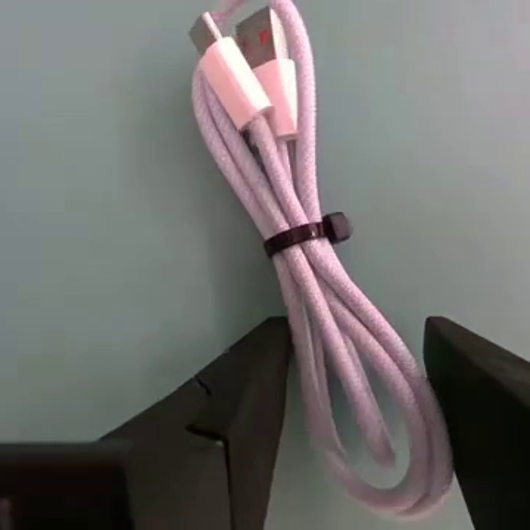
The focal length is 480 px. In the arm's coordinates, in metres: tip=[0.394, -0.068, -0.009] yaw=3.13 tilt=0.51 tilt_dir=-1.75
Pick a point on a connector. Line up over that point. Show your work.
Connector: at (224, 66)
Going straight down, the gripper lands at: (366, 340)
Error right in the picture: about -0.032 m
Error up in the picture: about 0.054 m
Picture right, in the arm's axes = (cos(yaw), sin(yaw)) = (cos(3.13), sin(3.13)) = (-1.000, 0.012)
Picture up, in the arm's axes = (-sin(yaw), cos(yaw)) = (-0.012, -1.000)
Move = error right * picture right + error up * picture up = -0.032 * (-1.000, 0.012) + 0.054 * (-0.012, -1.000) = (0.031, -0.054) m
Target = tip + move = (0.394, -0.068) + (0.031, -0.054) = (0.425, -0.122) m
Length of the move = sqrt(0.031^2 + (-0.054)^2) = 0.062 m
Lined up already (within 0.02 m)? 0.062 >= 0.02, so no
